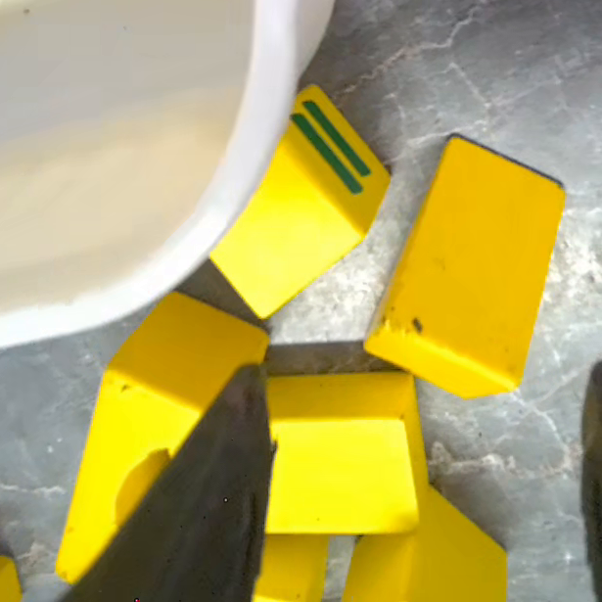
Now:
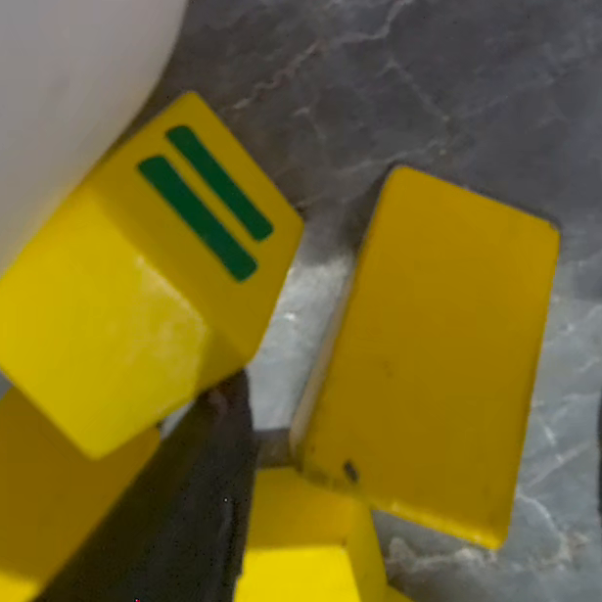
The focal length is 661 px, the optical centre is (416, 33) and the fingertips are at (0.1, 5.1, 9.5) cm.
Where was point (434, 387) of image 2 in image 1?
[473, 277]
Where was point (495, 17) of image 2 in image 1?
[523, 35]
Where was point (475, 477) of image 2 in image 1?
[500, 340]
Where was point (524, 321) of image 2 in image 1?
[538, 247]
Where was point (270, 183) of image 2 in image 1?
[366, 146]
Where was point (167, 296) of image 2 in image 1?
[314, 197]
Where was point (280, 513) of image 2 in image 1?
[353, 390]
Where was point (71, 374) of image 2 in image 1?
[249, 252]
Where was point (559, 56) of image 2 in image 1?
[565, 64]
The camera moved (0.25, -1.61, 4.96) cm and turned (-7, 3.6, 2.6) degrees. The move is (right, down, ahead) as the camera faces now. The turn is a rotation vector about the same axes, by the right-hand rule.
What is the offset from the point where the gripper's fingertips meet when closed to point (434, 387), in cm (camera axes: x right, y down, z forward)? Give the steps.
Same point in image 1: (473, 277)
Lens distortion: small
Corrected for the turn = (473, 277) rotated by (7, -3.6, -2.6) degrees = (439, 186)
Shift in y = 186 - 387 = -201 px
Pixels from centre = 186 - 33 = 153 px
Depth = (focal length * move down - pixels from centre * move ahead) / shift = (661 * (-1.61) - 153 * 4.96) / (-201) = (-1064.21 - 758.88) / (-201) = -1823.09 / (-201) = 9.1 cm
Right of the camera ≈ 0.3 cm
Down from the camera ≈ 4.5 cm
From the fingertips = (right, down, depth) - fingertips = (0.3, 4.5, 9.1) - (0.1, 5.1, 9.5) = (0.2, -0.6, -0.4) cm
Between the fingers? yes
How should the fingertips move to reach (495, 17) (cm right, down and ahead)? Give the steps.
Same point in image 1: (523, 35)
Lens distortion: small
Corrected for the turn = (523, 35) rotated by (7, -3.6, -2.6) degrees = (480, -50)
Shift in y = -50 - 17 = -67 px
Pixels from centre = -50 - 33 = -83 px
Depth = (focal length * move down - pixels from centre * move ahead) / shift = (661 * (-1.61) - (-83) * 4.96) / (-67) = (-1064.21 - (-411.68)) / (-67) = -652.53 / (-67) = 9.7 cm
Right of the camera = (x - centre x) * depth / focal length = (495 - 416) * 9.7 / 661 = 1.2 cm
Down from the camera = (y - centre y) * depth / focal length = (17 - 33) * 9.7 / 661 = -0.2 cm
From the fingertips = (right, down, depth) - fingertips = (1.2, -0.2, 9.7) - (0.1, 5.1, 9.5) = (1.1, -5.3, 0.2) cm
Between the fingers? no
